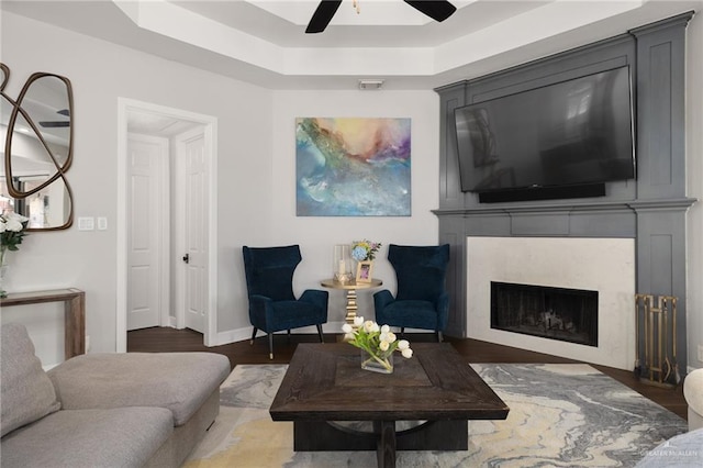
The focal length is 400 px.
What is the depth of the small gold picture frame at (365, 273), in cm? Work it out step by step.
Endpoints: (364, 260), (364, 283)
Real size ≈ 24.1 cm
Size in pixels = 283 - 260 = 23 px
Distance from the camera = focal length × real size / size in pixels = 400 × 24.1 / 23 = 419.1 cm
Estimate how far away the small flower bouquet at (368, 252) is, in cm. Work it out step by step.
Endpoints: (351, 245), (382, 245)
Real size ≈ 32.7 cm
Size in pixels = 382 - 351 = 31 px
Distance from the camera = focal length × real size / size in pixels = 400 × 32.7 / 31 = 421.9 cm
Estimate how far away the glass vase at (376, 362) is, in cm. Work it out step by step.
Endpoints: (360, 360), (393, 364)
Real size ≈ 17.9 cm
Size in pixels = √((393 - 360)² + (364 - 360)²) = 33 px
Distance from the camera = focal length × real size / size in pixels = 400 × 17.9 / 33 = 217.0 cm
